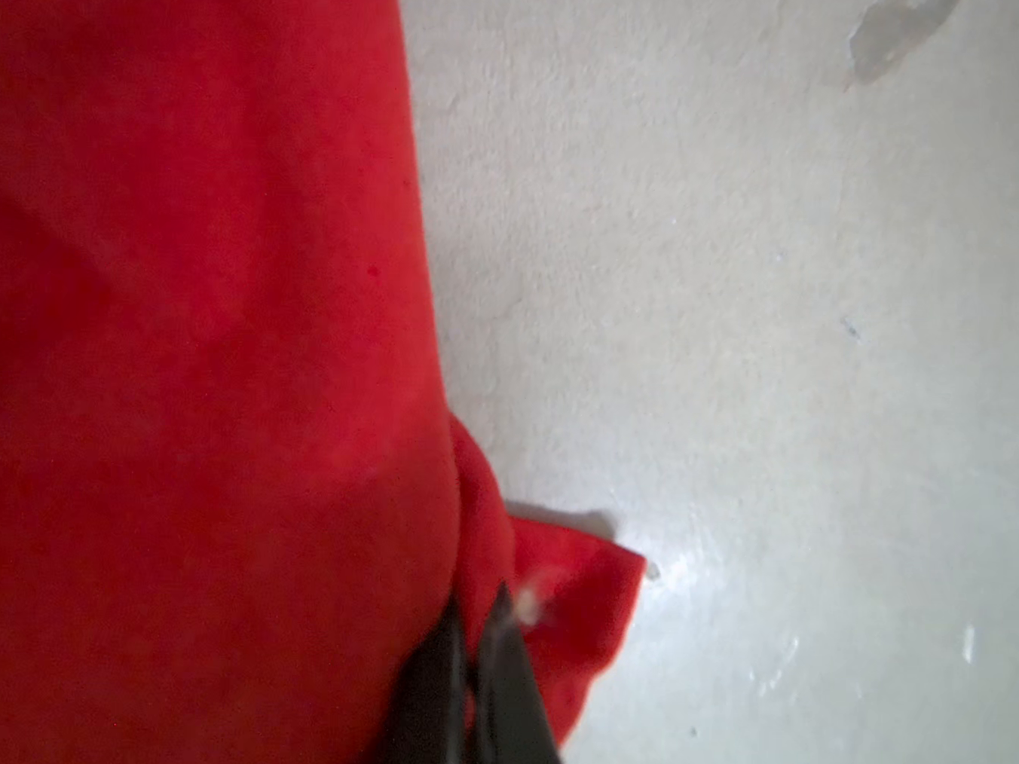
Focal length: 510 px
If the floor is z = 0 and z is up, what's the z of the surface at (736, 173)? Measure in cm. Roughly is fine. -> 0 centimetres
